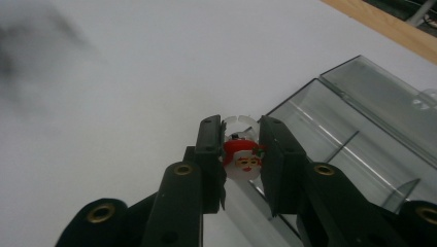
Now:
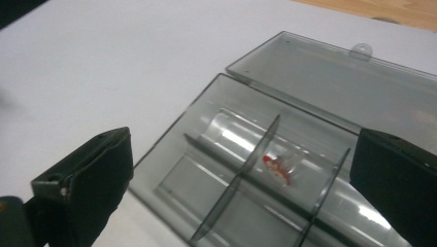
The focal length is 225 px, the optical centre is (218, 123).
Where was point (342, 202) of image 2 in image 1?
hidden
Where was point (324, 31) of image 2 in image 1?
[396, 66]
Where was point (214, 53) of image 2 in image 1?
[293, 54]
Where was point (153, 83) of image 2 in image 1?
[230, 65]
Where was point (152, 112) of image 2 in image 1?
[228, 92]
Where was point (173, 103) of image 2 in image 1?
[250, 90]
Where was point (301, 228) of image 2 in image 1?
hidden
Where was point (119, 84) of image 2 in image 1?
[196, 55]
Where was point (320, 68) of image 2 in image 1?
[389, 99]
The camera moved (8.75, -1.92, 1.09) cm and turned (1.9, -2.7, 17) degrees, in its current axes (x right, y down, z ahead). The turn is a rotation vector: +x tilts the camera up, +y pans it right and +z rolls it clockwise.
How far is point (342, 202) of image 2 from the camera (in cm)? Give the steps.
In image 1: hidden, so can't triangulate
Depth ~ 16.7 cm
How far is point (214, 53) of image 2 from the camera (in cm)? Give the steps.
In image 1: (293, 54)
Lens distortion: small
Without the rotation = (293, 54) rotated by (-1.9, 2.7, -17) degrees = (281, 41)
Parallax in x = 281 - 214 = 67 px
Pixels from centre = 281 - 218 = 63 px
Depth = (focal length * move right - pixels from centre * move ahead) / parallax = (225 * 8.75 - 63 * 1.09) / 67 = (1968.75 - 68.67) / 67 = 1900.08 / 67 = 28.4 cm
